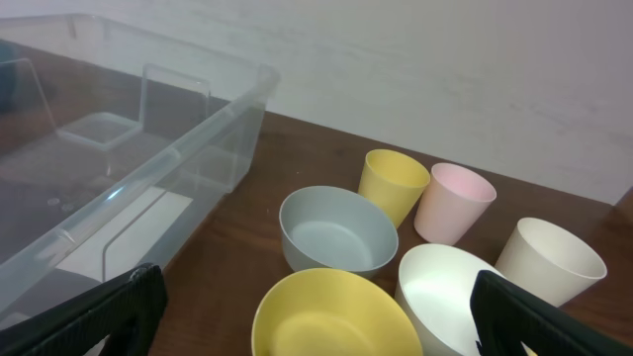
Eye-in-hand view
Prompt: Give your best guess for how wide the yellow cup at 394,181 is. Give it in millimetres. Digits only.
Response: 69

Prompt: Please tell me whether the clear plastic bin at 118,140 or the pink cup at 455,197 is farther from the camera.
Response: clear plastic bin

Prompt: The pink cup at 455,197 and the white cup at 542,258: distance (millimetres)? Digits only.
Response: 96

